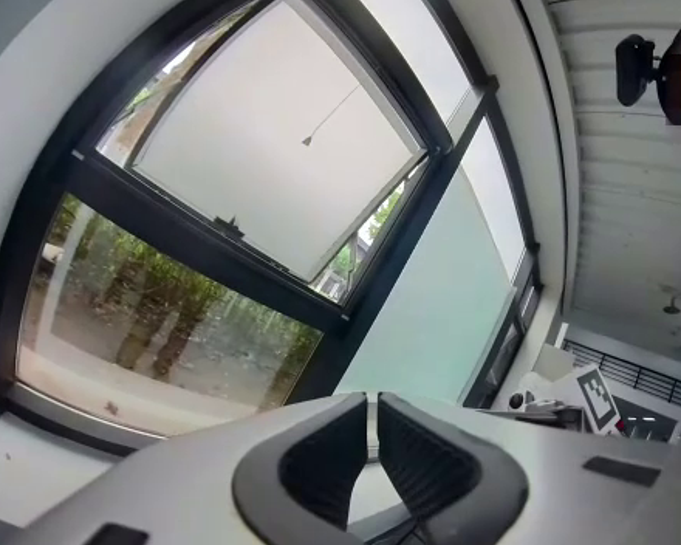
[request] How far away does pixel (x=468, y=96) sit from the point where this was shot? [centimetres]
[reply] The range from the camera to pixel (x=468, y=96) is 97 cm.
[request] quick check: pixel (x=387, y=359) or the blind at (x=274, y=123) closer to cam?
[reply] In this photo, of pixel (x=387, y=359) and the blind at (x=274, y=123), the one closer to the camera is the blind at (x=274, y=123).
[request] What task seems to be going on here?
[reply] No clear task; gripper holding nothing
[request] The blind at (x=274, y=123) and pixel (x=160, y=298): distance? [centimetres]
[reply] The distance from the blind at (x=274, y=123) to pixel (x=160, y=298) is 68 cm.
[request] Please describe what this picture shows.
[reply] A tilted wide-angle view shows a gripper's dark fingers at the bottom, dark-framed windows with a pale covering and a hanging cord, greenery outside, and a black-and-white square marker at the right.
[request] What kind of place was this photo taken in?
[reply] It was taken indoors, beside large dark-framed windows with plants outside.
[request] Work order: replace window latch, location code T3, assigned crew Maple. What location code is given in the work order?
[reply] The location code is T3.
